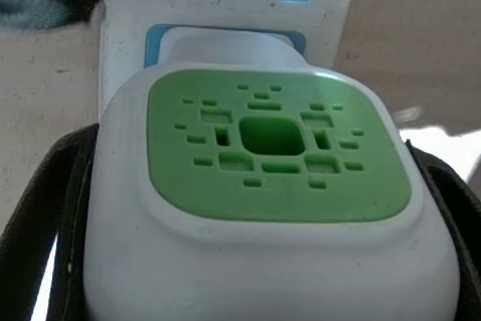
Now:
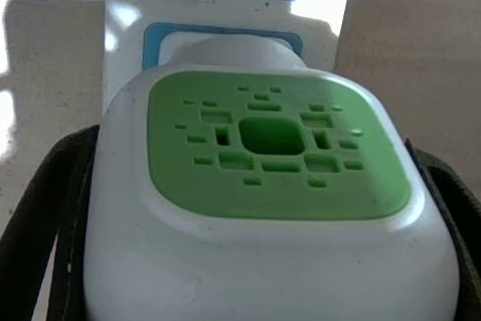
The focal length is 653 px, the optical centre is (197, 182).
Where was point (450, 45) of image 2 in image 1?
out of view
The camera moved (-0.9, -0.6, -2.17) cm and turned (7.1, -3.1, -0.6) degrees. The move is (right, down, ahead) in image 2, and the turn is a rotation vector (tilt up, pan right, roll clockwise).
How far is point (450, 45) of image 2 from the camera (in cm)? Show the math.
In image 1: out of view, so can't triangulate
Depth: about 18.1 cm
